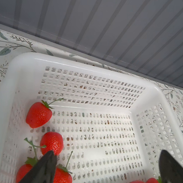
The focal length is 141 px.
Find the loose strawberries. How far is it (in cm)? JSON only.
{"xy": [52, 143], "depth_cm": 23.2}
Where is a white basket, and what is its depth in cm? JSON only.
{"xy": [27, 61], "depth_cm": 21.6}
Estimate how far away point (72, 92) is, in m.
0.30
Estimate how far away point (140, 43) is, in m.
0.48
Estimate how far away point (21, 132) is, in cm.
24.9
